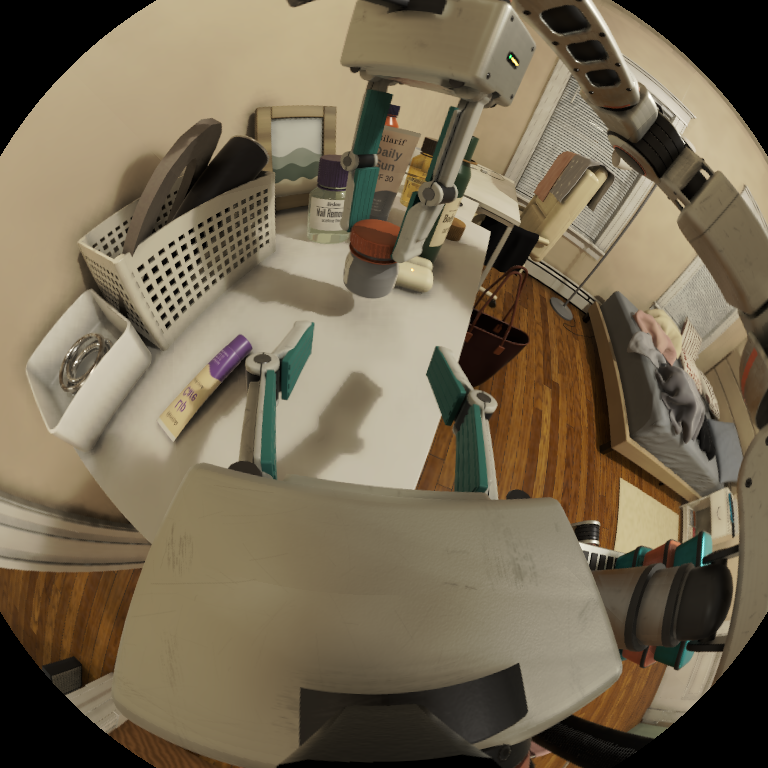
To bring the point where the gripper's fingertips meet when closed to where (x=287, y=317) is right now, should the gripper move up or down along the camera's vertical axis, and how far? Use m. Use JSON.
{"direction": "up", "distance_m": 0.050}

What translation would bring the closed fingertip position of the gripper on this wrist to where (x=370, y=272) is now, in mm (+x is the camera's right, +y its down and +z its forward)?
(-4, -75, 35)

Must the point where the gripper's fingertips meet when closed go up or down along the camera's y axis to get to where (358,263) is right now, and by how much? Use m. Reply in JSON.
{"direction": "up", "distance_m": 0.082}

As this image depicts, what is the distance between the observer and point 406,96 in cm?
52.3

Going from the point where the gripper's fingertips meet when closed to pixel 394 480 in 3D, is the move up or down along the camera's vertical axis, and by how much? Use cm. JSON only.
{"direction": "down", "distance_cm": 8.8}

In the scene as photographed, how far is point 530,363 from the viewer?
4.882ft

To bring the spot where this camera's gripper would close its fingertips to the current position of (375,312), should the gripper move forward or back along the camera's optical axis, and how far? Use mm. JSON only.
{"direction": "forward", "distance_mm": 103}

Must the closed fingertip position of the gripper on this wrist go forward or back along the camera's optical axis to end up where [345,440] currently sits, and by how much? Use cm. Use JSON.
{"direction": "forward", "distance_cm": 2.9}

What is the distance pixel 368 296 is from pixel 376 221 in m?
0.068

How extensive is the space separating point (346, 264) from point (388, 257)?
0.041 metres

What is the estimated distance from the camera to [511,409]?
1273mm

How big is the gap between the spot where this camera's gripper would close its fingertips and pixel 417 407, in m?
0.076

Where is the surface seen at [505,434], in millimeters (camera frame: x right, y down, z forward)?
(584, 243, 1189)

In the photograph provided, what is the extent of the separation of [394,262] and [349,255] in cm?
4.0

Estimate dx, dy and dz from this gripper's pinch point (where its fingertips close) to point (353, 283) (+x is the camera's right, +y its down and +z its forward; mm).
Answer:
(-19, -71, 48)

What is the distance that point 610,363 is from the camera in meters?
1.446

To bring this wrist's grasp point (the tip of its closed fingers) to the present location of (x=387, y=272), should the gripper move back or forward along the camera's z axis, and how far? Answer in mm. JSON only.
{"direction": "forward", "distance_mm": 39}

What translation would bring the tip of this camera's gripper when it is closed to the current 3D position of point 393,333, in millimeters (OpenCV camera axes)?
(17, -35, 94)

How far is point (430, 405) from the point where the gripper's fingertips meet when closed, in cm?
8.5

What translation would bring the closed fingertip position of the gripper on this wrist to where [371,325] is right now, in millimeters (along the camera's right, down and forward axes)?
(-5, -43, 93)
